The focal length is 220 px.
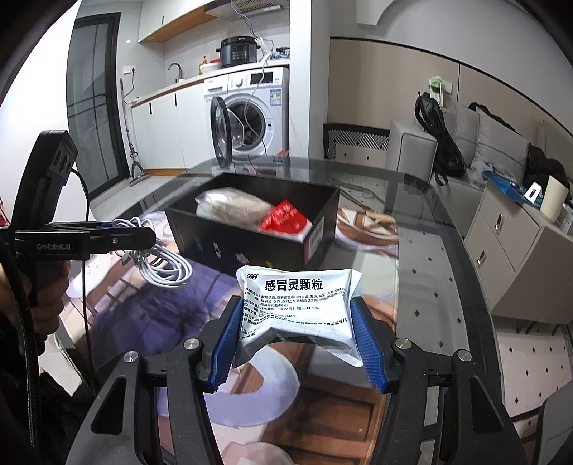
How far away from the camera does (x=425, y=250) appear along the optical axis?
28.3cm

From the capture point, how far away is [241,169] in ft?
1.78

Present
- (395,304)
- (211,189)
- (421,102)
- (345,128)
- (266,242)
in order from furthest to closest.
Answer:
(345,128), (421,102), (211,189), (395,304), (266,242)

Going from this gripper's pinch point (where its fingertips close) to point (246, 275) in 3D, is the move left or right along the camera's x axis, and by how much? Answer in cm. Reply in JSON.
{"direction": "left", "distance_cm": 3.3}

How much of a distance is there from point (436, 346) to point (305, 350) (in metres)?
0.13

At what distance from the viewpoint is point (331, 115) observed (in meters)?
1.54

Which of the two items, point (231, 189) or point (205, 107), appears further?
point (205, 107)

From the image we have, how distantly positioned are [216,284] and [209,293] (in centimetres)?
1.5

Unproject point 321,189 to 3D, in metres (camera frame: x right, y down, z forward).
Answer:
(0.029, -0.070, 0.259)

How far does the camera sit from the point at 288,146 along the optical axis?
4.279 ft

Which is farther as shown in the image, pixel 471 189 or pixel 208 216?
pixel 471 189

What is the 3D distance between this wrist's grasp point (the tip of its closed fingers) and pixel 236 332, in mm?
45

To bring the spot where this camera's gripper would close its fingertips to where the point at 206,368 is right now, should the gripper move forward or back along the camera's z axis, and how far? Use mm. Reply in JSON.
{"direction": "back", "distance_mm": 65}

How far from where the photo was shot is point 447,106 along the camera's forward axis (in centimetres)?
112.0

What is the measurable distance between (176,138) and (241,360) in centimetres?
205.8

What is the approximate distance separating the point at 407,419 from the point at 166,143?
2251mm

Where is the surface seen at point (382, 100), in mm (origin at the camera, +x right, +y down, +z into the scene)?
(654, -1129, 1313)

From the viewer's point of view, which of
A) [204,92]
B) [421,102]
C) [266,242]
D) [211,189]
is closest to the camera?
[266,242]

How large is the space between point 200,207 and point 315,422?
24.6cm

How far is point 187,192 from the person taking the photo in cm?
24.6

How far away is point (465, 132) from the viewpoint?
983mm

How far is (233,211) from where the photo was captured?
0.22m

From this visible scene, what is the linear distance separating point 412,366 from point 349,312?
0.05 meters

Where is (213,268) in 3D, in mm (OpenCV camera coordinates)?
(-98, 24, 244)

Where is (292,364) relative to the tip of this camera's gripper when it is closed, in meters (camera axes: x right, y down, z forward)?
(-0.005, 0.058, 0.031)

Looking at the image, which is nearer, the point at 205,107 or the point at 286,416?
the point at 286,416

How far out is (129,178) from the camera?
5.891 ft
